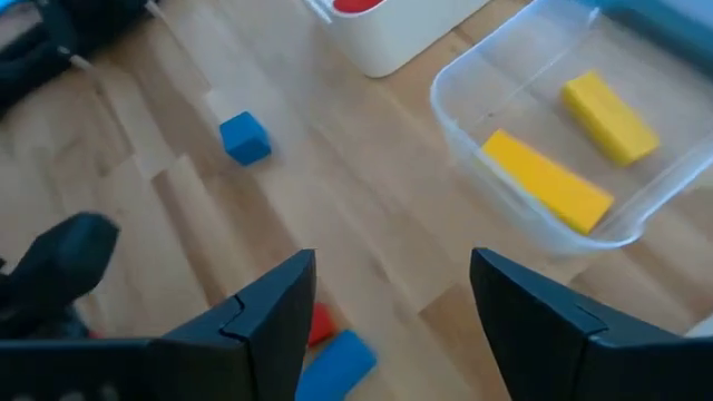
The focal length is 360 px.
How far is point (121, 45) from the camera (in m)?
0.43
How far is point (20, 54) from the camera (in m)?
0.43
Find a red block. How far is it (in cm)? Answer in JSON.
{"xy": [323, 324], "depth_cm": 25.5}
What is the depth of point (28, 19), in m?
0.48
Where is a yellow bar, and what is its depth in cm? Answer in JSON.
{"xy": [577, 201], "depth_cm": 24.0}
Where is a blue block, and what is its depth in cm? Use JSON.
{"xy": [246, 140], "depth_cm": 30.4}
